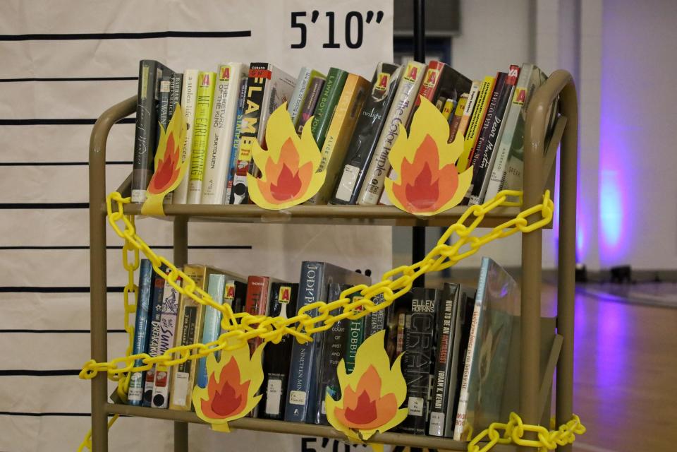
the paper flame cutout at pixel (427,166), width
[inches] Roughly 4.5 inches.
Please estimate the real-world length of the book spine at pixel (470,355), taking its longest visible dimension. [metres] Roughly 0.256 metres.
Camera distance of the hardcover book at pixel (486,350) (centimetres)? Roughly 135.0 centimetres.
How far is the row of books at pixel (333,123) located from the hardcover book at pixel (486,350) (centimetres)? Roughly 40.4 centimetres.
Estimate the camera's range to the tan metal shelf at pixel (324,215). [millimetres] Roughly 1361 millimetres.
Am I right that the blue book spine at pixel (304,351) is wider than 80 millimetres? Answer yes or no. No.
